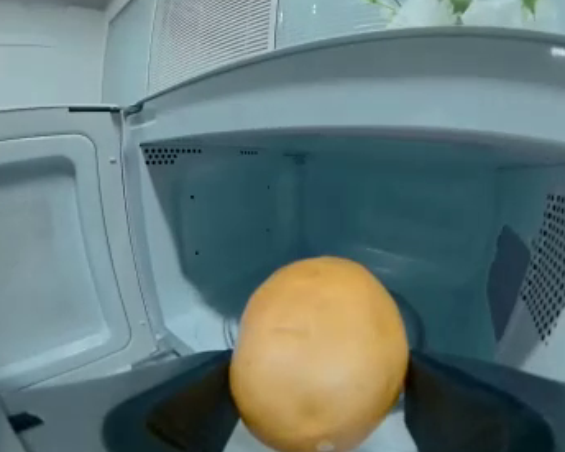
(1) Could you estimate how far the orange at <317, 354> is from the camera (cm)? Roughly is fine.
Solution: Roughly 7 centimetres
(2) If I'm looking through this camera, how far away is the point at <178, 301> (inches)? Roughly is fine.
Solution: Roughly 10 inches
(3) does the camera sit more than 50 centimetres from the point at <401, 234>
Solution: Nope
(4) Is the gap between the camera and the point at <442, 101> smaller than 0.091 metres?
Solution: Yep
